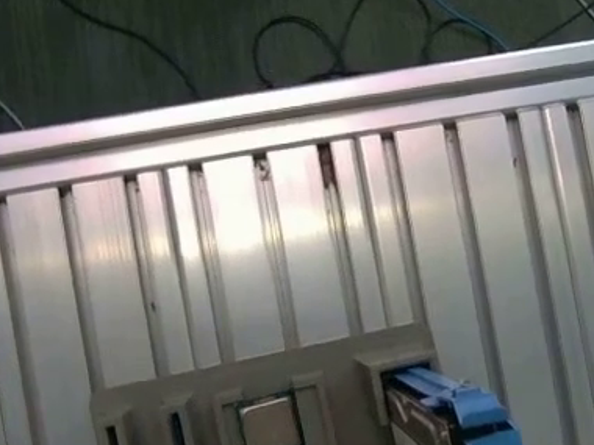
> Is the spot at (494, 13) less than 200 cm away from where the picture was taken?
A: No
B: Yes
B: Yes
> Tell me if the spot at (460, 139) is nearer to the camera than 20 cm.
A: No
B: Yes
A: No
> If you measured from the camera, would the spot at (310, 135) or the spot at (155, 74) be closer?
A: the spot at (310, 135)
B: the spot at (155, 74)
A: the spot at (310, 135)
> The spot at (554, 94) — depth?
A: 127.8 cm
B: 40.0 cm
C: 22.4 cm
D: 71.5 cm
B: 40.0 cm
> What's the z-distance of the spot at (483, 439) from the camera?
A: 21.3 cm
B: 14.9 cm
A: 21.3 cm
